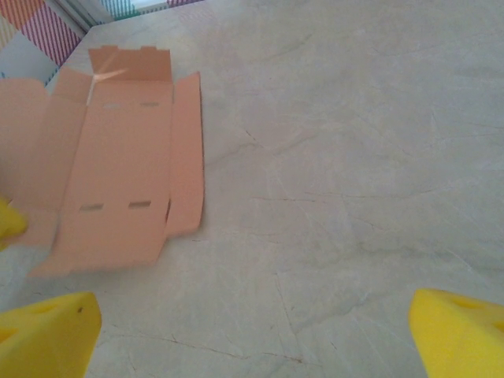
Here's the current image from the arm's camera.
If the hand keeps moving straight where it points, how far until the fingertips are level with the cardboard at pixel (102, 155)? Tell me briefly.
Answer: Around 0.249 m forward.
The cardboard at pixel (102, 155) sits on which side of the fingers, left or right? Answer in a sentence.
Answer: It's left for the cardboard at pixel (102, 155).
